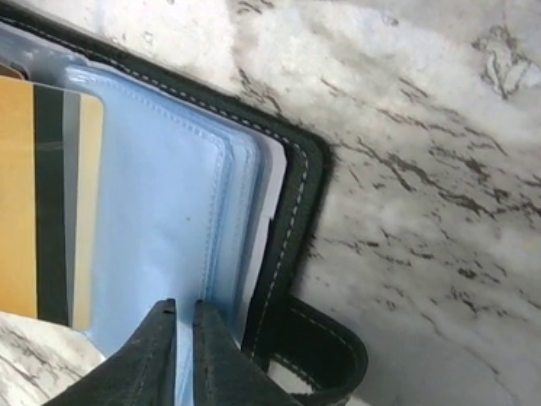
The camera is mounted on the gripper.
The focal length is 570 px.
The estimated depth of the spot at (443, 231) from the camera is 11.4 centimeters.
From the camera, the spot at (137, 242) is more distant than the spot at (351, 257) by 2.6 centimeters.
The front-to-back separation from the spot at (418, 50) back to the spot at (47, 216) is 5.5 centimeters.
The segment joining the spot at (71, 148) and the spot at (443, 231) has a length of 9.6 centimeters.
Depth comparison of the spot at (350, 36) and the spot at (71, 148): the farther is the spot at (71, 148).
